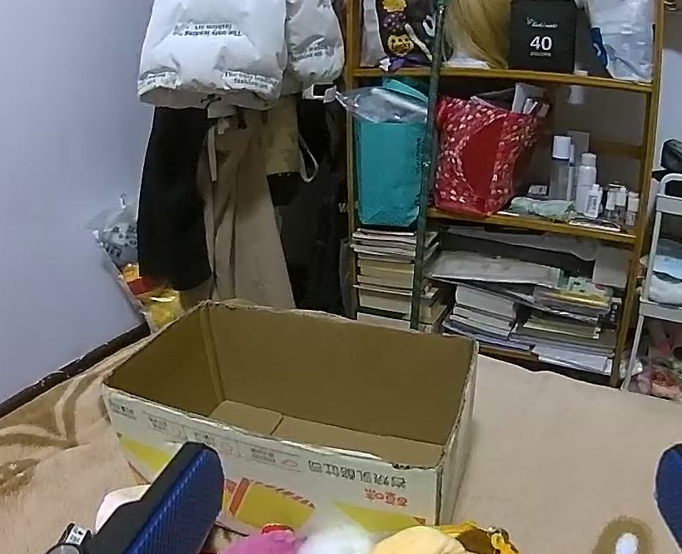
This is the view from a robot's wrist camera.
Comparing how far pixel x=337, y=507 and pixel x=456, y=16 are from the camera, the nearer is pixel x=337, y=507.
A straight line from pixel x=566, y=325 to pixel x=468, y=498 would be 0.863 meters long.
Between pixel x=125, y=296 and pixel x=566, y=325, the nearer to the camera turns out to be pixel x=566, y=325.
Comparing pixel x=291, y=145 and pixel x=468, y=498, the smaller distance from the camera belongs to pixel x=468, y=498.
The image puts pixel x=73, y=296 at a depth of 1.269 meters.
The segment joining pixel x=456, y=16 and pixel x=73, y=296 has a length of 1.181 meters.
